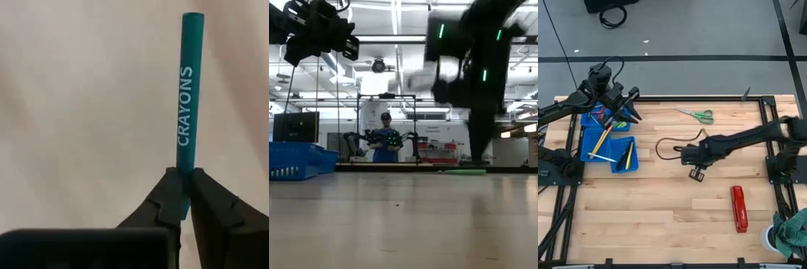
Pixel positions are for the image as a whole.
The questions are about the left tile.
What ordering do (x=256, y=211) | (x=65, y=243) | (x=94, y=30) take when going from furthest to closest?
(x=94, y=30) > (x=256, y=211) > (x=65, y=243)

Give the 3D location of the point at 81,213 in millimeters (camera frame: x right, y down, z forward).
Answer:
(-29, 44, 141)

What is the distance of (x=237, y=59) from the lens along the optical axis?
13.0cm

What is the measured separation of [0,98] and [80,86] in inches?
1.56

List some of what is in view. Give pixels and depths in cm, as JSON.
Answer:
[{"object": "teal-green crayon", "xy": [190, 90], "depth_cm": 8.1}]

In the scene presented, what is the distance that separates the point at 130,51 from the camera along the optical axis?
12.8 cm

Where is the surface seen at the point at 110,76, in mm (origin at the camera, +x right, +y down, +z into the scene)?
(-12, -30, 130)

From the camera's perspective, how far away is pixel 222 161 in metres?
0.14

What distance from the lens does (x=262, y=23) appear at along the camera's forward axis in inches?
5.00

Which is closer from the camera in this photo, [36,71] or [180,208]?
[180,208]

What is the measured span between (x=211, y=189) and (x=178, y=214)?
2.2 centimetres

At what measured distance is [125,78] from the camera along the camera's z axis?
0.427ft

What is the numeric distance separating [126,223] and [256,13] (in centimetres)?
13.0

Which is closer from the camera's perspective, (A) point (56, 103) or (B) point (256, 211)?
(B) point (256, 211)

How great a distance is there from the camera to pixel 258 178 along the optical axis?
0.14 m

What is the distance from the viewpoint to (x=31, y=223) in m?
0.14

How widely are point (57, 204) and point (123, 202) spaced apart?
1.43 inches

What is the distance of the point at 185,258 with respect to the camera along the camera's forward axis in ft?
0.48
